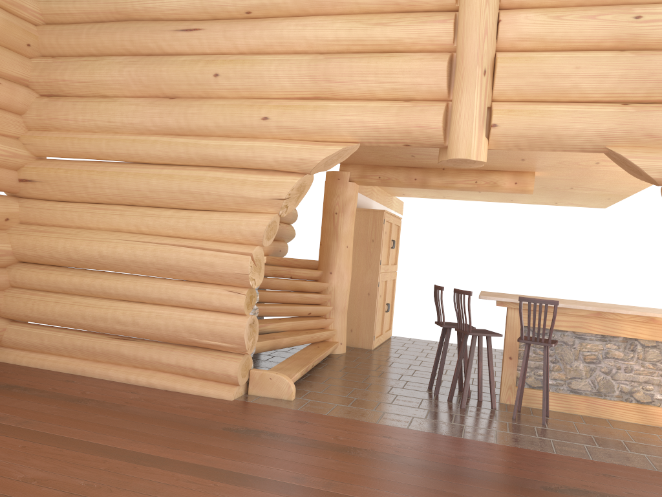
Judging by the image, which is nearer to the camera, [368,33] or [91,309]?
[368,33]

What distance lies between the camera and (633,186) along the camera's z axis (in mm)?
8932

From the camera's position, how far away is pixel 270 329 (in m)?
7.93

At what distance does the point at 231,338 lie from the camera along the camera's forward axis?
598cm

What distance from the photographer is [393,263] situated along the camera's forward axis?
11274 mm

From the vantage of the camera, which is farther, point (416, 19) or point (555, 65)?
point (416, 19)

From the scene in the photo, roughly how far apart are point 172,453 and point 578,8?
5.21 metres

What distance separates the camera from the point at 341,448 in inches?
189

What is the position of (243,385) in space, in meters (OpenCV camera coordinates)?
(-0.95, 1.48, 6.20)

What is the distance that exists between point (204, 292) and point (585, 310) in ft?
14.1

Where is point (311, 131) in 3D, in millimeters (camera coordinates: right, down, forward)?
(-202, -1194, 5868)

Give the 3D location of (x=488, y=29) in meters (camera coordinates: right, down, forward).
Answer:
(1.46, -2.04, 5.33)

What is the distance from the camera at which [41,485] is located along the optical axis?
12.0ft

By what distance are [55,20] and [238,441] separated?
5492mm

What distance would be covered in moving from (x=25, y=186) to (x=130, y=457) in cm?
415

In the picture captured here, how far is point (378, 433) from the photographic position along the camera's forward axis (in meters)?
5.30

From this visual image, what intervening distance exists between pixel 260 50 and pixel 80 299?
348 centimetres

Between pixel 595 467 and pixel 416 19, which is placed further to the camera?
pixel 416 19

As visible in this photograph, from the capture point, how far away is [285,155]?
19.4 feet

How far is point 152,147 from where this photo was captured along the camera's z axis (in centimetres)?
638

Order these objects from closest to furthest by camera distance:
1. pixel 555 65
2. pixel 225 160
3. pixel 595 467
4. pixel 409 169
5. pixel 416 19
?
pixel 595 467
pixel 555 65
pixel 416 19
pixel 225 160
pixel 409 169

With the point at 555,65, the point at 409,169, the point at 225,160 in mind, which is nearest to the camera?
the point at 555,65

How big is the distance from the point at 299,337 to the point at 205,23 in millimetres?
4131
